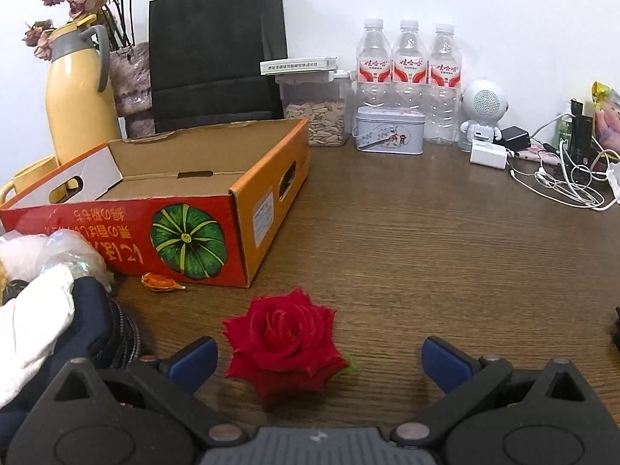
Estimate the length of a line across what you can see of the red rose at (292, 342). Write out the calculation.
True span ≈ 5.0 cm
Edge pixels: (231, 358), (332, 333)
Span in the image = sqrt((332 - 231)^2 + (358 - 333)^2) = 104 px
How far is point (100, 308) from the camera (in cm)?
13.5
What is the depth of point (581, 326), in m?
0.167
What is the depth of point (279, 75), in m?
0.396
